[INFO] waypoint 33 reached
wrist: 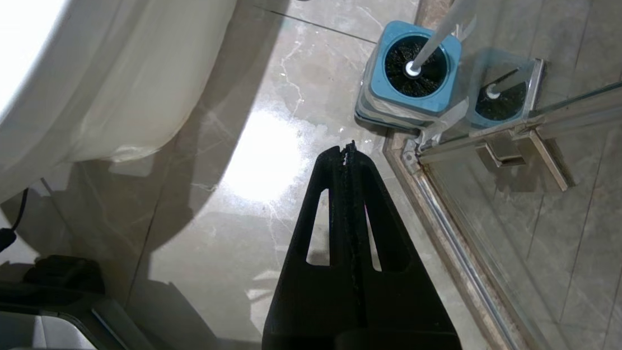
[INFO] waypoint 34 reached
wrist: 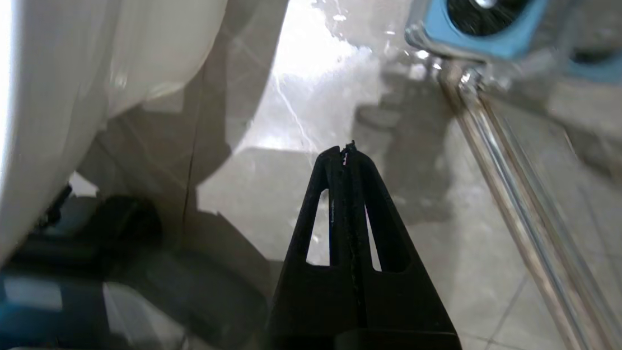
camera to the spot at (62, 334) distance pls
Around 40.6 centimeters.
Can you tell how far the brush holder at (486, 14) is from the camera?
Around 34.0 centimeters.
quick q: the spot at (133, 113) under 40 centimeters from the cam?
No.
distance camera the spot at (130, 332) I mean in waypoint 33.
Around 38.8 centimeters.
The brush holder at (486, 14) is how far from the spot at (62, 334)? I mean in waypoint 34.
Around 56.6 centimeters.
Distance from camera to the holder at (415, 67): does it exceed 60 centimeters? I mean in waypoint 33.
No.
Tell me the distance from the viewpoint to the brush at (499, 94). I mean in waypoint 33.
Around 33.6 centimeters.
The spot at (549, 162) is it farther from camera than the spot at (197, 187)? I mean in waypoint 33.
No.
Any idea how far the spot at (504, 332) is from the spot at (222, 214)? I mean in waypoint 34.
Around 54.1 centimeters.
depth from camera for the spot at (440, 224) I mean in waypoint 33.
Around 56.4 centimeters.
